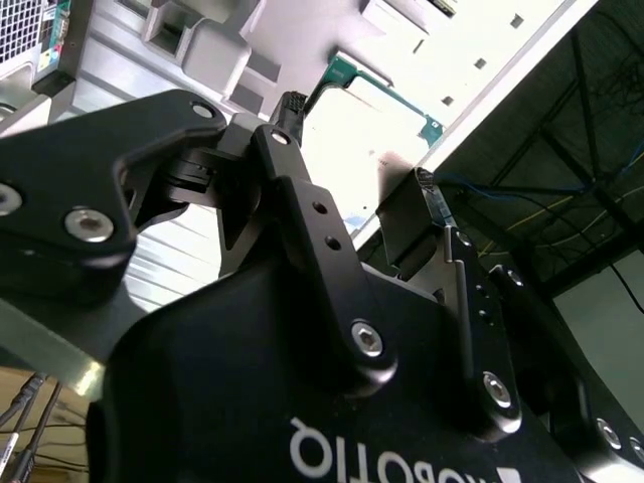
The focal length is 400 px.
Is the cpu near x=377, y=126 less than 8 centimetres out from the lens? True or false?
false
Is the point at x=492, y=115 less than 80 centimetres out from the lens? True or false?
false
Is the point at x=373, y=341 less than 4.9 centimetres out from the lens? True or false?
false
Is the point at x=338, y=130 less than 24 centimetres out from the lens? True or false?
true
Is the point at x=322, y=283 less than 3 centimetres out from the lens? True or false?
false
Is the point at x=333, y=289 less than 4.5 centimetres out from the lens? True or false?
false
